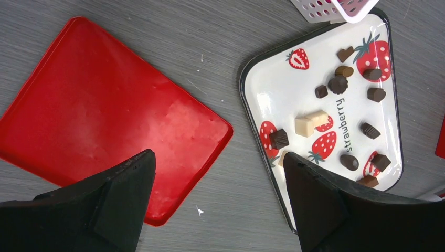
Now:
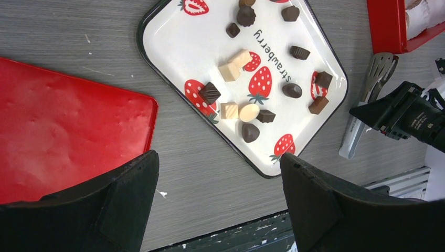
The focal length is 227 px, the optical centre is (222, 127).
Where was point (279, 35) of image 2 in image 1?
[358, 109]
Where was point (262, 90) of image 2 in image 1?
[323, 151]
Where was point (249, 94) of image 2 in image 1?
[310, 151]
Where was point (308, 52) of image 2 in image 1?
[378, 134]
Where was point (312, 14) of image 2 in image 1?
[395, 100]
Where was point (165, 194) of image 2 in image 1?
[201, 212]
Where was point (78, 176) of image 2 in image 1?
hidden
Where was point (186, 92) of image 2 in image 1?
[260, 131]
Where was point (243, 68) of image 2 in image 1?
[316, 127]
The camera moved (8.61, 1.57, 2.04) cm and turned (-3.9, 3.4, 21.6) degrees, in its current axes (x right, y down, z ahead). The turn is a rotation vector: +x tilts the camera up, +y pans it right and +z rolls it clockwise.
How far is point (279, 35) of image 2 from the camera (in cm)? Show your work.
Same point in image 1: (358, 109)
Lens distortion: small
Corrected for the turn = (358, 109) rotated by (3.9, -3.4, -21.6) degrees = (324, 49)
Disparity in x = 324 - 279 = 45 px
Pixels from centre = 324 - 222 = 102 px
Depth = (focal length * move right - pixels from centre * move ahead) / disparity = (227 * 8.61 - 102 * 2.04) / 45 = (1954.47 - 208.08) / 45 = 1746.39 / 45 = 38.8 cm
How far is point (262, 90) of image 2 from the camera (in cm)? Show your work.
Same point in image 1: (323, 151)
Lens distortion: small
Corrected for the turn = (323, 151) rotated by (3.9, -3.4, -21.6) degrees = (306, 100)
Disparity in x = 306 - 262 = 44 px
Pixels from centre = 306 - 222 = 84 px
Depth = (focal length * move right - pixels from centre * move ahead) / disparity = (227 * 8.61 - 84 * 2.04) / 44 = (1954.47 - 171.36) / 44 = 1783.11 / 44 = 40.5 cm
